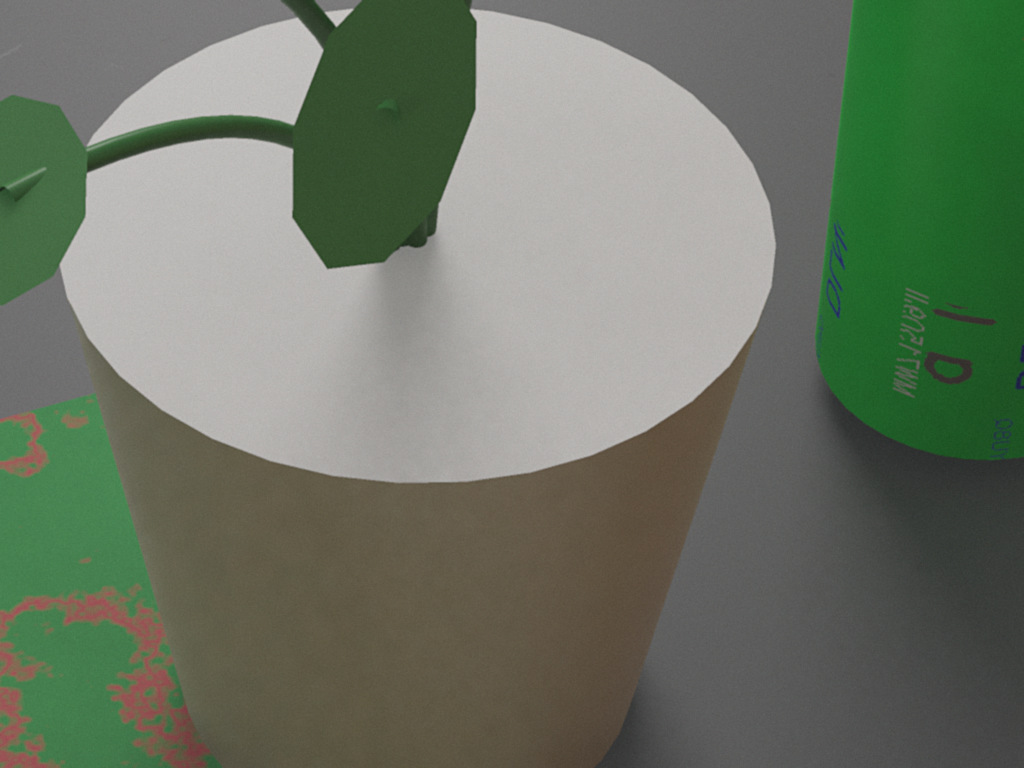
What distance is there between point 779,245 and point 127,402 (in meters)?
0.236

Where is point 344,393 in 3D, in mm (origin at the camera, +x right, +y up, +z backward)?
(-28, -2, -695)

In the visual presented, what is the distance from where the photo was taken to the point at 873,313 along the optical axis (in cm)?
83.0

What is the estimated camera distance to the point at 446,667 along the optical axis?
0.725 metres

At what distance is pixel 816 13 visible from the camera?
0.959m

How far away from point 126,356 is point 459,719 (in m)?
0.096

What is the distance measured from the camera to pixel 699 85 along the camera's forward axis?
0.938 metres

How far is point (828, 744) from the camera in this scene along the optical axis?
2.604 ft

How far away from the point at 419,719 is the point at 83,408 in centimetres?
14.7

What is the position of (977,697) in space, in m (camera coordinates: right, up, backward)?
(0.092, -0.062, -0.804)

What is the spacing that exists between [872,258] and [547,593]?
0.460ft

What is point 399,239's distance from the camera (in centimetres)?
58.3

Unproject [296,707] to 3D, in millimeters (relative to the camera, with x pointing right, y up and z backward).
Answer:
(-39, -59, -743)

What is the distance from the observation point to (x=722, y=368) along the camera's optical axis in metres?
0.702

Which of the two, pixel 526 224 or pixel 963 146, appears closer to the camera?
pixel 526 224

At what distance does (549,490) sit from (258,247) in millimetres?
73

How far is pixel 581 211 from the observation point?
730 millimetres

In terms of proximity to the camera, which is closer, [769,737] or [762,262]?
[762,262]

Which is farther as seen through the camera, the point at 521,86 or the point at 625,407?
the point at 521,86

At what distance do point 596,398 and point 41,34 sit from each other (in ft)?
0.949

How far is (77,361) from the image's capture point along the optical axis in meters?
0.865
